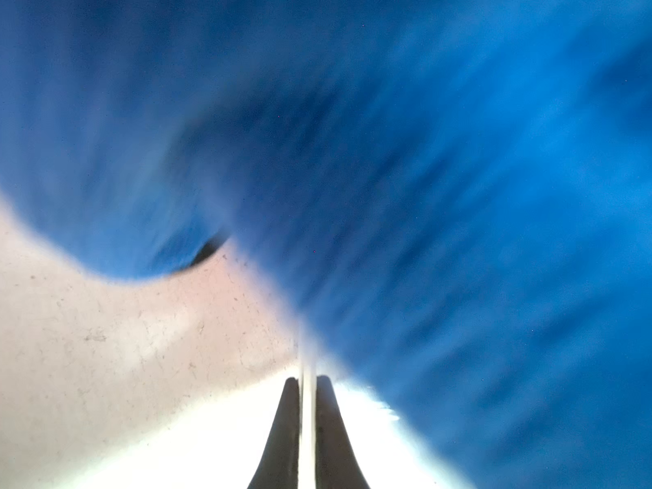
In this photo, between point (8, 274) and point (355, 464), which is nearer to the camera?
point (355, 464)

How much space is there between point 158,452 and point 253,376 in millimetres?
49

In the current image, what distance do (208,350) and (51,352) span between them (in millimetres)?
62

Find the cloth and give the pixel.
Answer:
[461, 170]

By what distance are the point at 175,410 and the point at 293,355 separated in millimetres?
59

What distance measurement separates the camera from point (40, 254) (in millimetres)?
107

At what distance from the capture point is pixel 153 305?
0.122 m

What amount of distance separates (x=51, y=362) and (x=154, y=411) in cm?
4.6

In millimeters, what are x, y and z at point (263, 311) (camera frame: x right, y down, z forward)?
(-33, 33, 142)

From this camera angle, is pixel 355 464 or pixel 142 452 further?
pixel 142 452

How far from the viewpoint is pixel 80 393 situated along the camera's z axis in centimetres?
10.7

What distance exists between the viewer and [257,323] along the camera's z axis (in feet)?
0.460

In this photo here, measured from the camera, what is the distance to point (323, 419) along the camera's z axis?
0.074 metres

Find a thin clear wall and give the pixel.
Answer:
(307, 424)

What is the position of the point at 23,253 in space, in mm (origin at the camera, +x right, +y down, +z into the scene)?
(-127, 4, 104)

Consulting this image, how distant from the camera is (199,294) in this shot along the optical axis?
0.429 ft

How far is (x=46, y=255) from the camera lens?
0.107 meters

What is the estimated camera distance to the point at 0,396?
0.097 m
